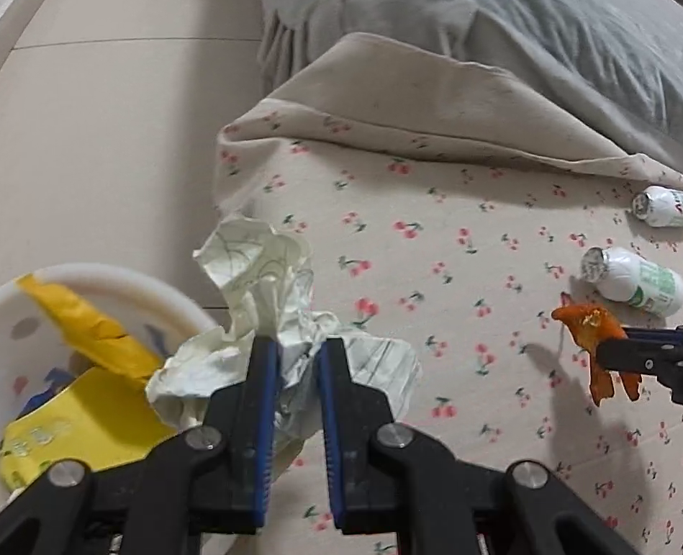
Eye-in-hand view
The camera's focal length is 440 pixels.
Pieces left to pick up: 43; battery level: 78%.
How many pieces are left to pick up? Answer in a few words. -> 43 pieces
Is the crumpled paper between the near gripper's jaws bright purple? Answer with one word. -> No
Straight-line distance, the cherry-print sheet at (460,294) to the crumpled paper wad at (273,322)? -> It's about 164 millimetres.
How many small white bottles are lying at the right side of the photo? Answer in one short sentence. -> There are two small white bottles.
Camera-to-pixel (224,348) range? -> Approximately 132 millimetres.
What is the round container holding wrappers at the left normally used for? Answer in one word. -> Trash
